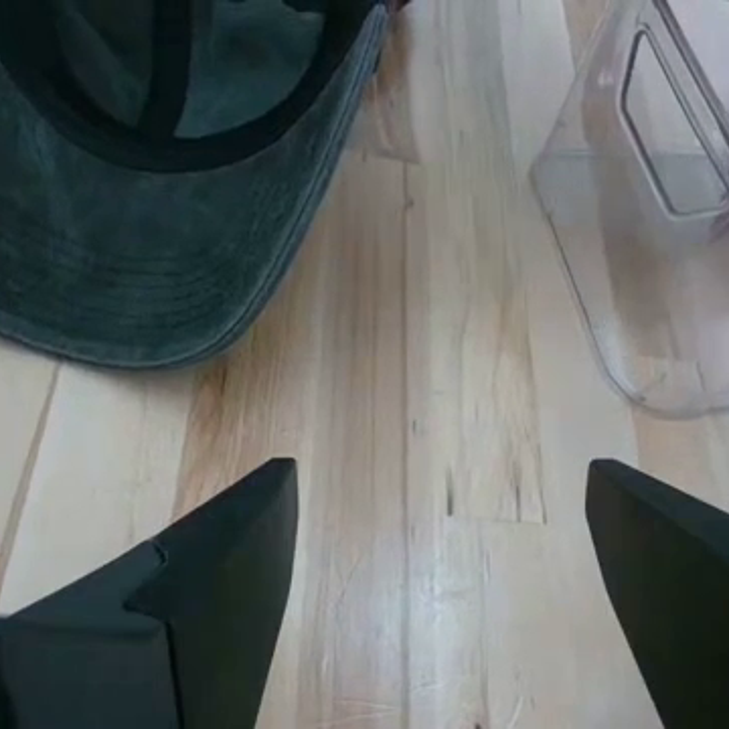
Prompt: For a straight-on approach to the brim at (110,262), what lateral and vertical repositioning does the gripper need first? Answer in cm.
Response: left 10.4cm, then up 1.0cm

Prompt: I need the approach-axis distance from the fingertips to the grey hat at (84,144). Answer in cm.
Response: about 15.2cm

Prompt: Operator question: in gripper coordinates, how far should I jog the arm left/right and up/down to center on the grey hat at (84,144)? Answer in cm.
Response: left 11.8cm, then up 4.8cm

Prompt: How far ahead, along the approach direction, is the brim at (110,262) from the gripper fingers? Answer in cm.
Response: about 12.8cm

